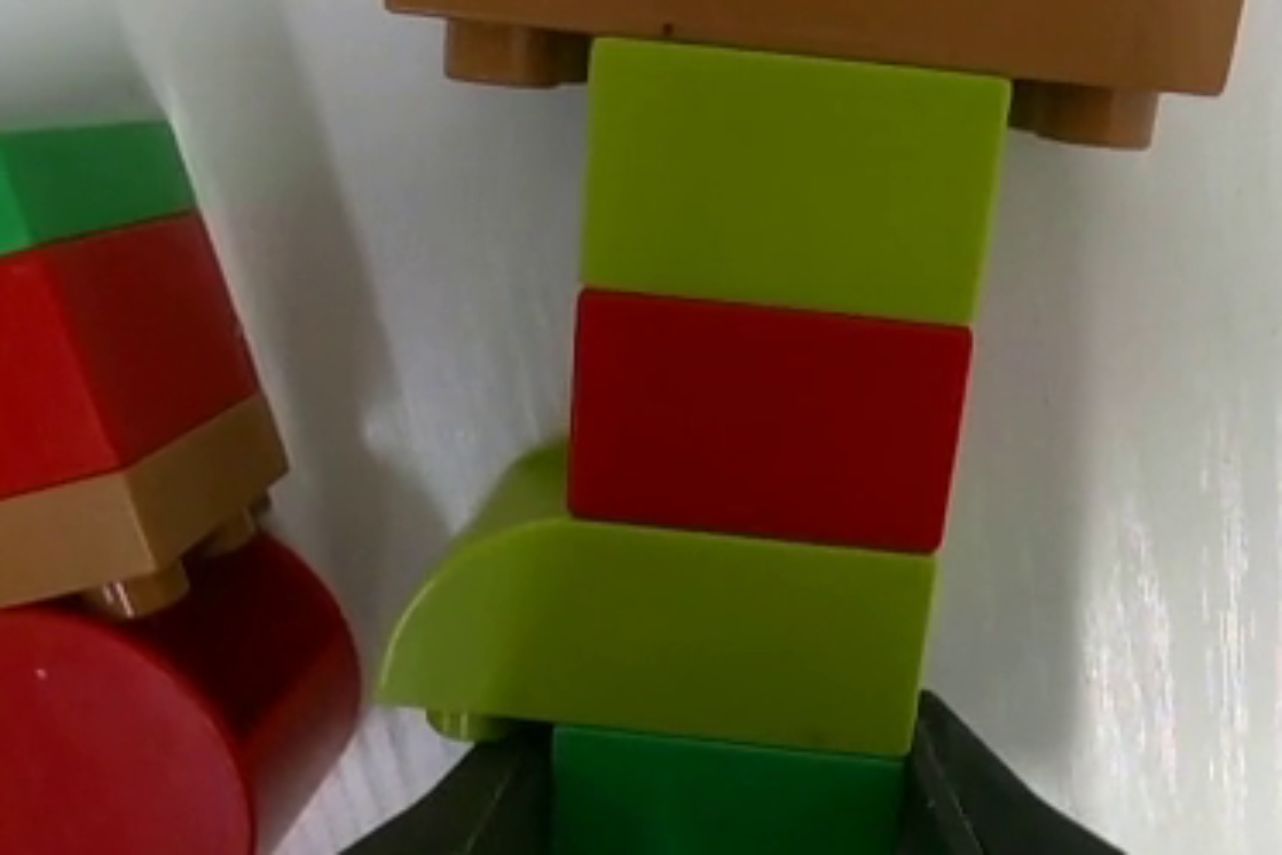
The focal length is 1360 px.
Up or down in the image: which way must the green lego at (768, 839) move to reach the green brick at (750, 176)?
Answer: up
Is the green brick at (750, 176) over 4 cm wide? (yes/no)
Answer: no
